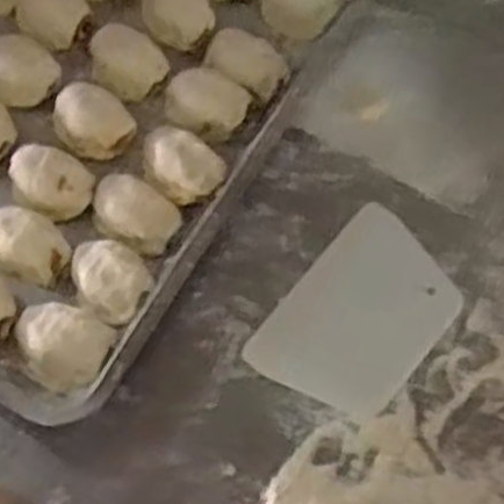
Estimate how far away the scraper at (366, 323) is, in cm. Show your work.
Endpoints: (393, 212), (259, 373)
Actual span ≈ 14.6 cm
Span in pixels = √((393 − 259)² + (373 − 212)²) = 209 px
Focal length ≈ 900 px
Depth = focal length × actual span ÷ span in pixels = 900 × 14.6 ÷ 209 = 62.9 cm
